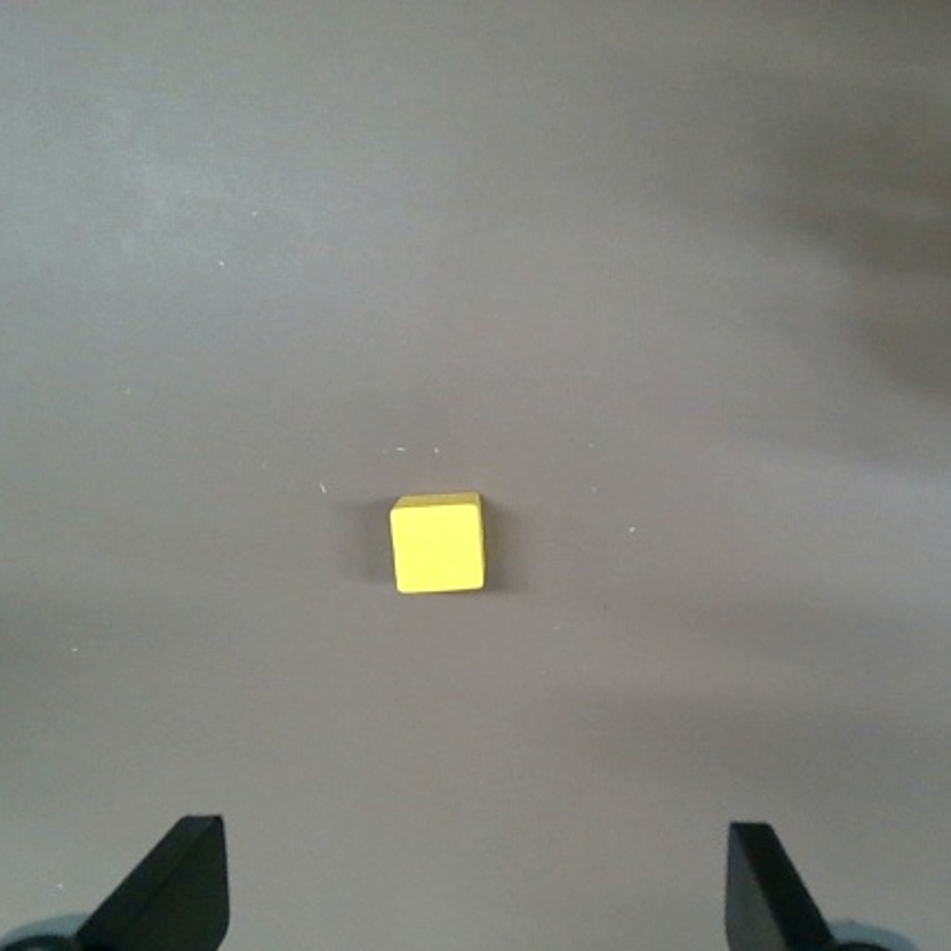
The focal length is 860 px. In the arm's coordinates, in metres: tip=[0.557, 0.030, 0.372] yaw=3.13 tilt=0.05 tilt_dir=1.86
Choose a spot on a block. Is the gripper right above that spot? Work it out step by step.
Block: pixel (440, 546)
Spot straight below the gripper: (509, 532)
Offset right in the image: about -0.038 m
Offset up in the image: about 0.001 m
Image right, in the arm's axes = (cos(yaw), sin(yaw)) = (cos(3.13), sin(3.13)) = (-1.000, 0.012)
Image up, in the arm's axes = (-sin(yaw), cos(yaw)) = (-0.012, -1.000)
Move = offset right * image right + offset up * image up = -0.038 * (-1.000, 0.012) + 0.001 * (-0.012, -1.000) = (0.038, -0.001) m
New position = tip + move = (0.557, 0.030) + (0.038, -0.001) = (0.595, 0.029) m
Length of the move = sqrt(0.038^2 + (-0.001)^2) = 0.038 m
Lined up (within 0.02 m)? 0.038 >= 0.02, so no
